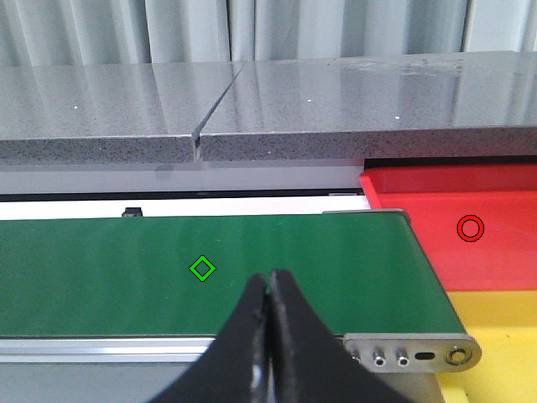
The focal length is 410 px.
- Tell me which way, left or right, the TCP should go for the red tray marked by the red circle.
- right
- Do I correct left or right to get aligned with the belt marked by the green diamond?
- left
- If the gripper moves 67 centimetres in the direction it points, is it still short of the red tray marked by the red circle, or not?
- no
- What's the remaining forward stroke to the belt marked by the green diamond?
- 17.9 centimetres
